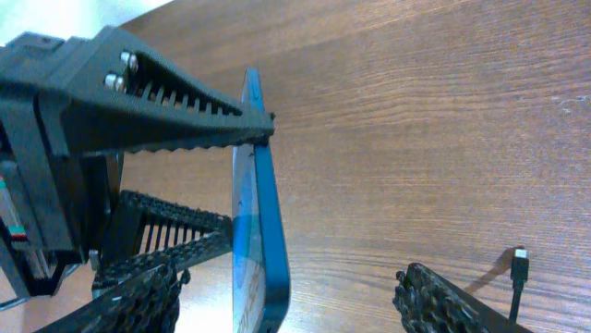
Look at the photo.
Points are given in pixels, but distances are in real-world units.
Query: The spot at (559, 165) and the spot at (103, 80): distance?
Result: About 11.9 inches.
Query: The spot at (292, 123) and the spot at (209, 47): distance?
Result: About 7.8 inches.
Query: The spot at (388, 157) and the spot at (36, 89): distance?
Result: About 10.8 inches.
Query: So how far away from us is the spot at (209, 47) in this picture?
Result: 17.7 inches.
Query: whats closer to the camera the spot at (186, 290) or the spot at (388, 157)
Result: Pretty sure it's the spot at (388, 157).
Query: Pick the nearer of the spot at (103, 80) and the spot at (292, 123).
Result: The spot at (103, 80) is the nearer one.
